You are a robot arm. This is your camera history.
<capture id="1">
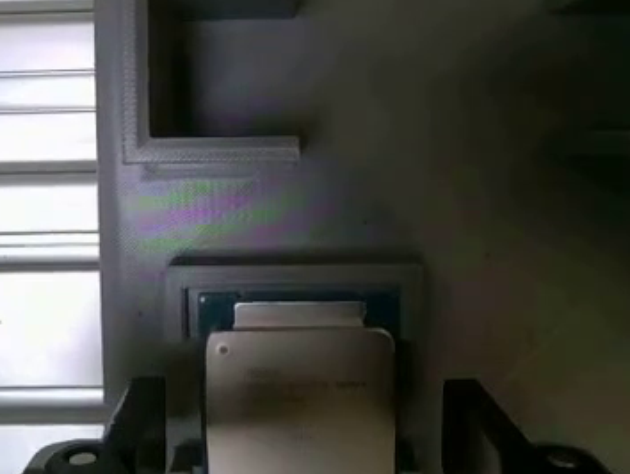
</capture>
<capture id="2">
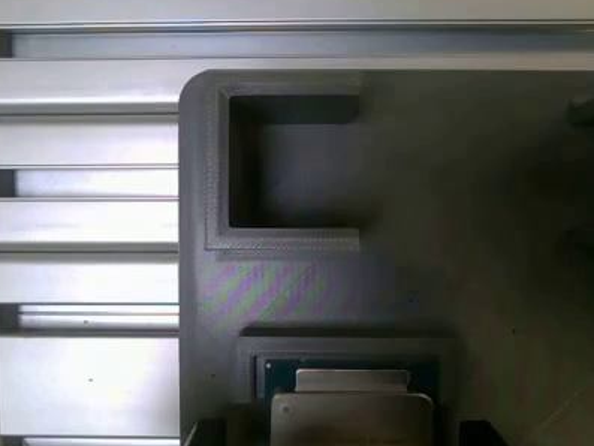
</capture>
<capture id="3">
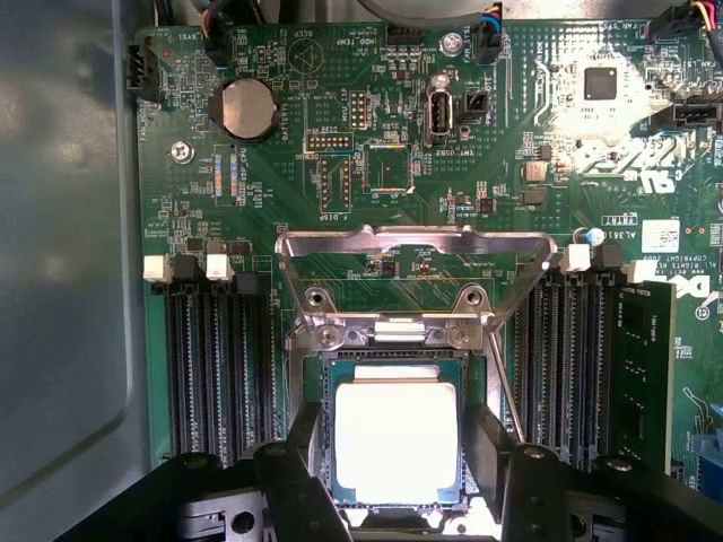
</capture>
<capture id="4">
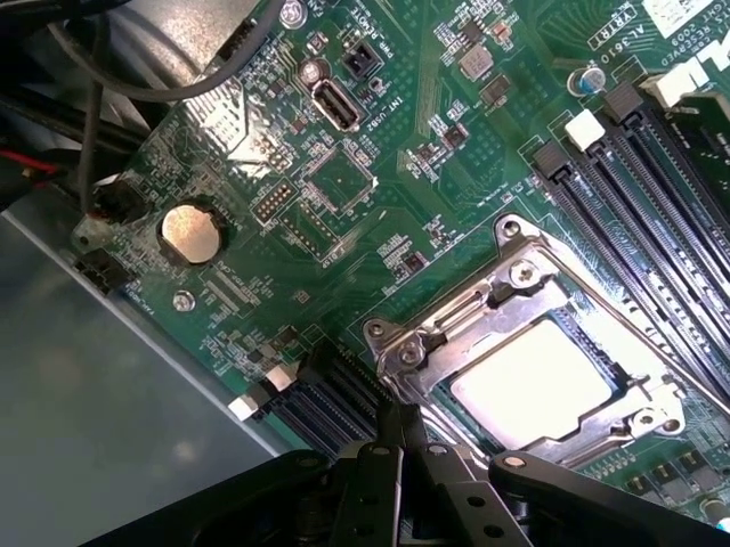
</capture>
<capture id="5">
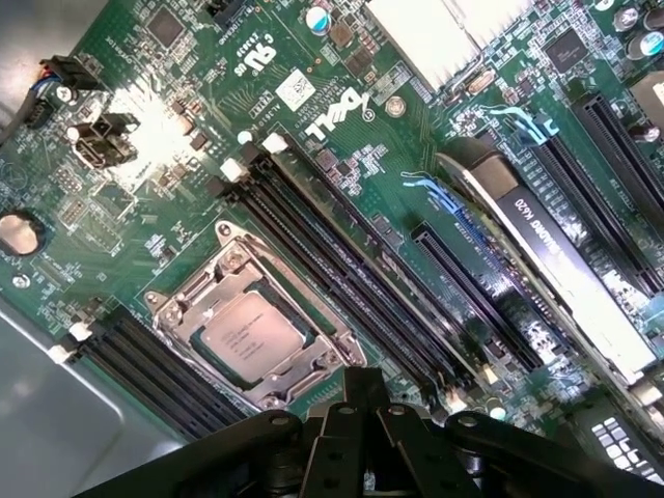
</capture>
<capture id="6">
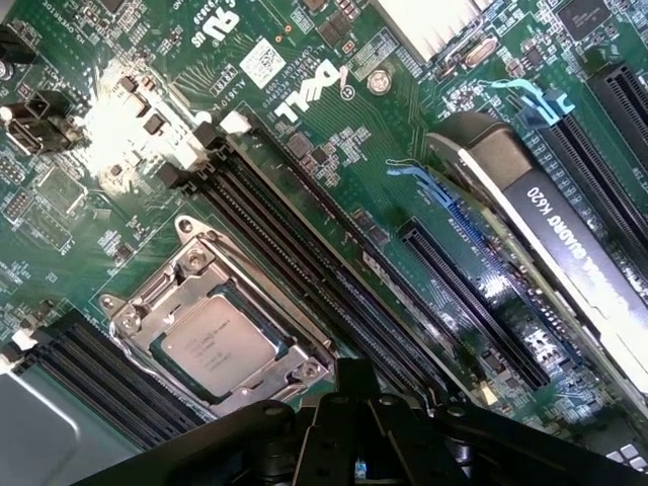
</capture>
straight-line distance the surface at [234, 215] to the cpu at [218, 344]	6 cm
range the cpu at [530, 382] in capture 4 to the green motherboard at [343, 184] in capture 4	9 cm
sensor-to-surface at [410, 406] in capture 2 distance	15 cm
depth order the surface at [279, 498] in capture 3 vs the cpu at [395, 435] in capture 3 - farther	the cpu at [395, 435] in capture 3
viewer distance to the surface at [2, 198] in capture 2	17 cm
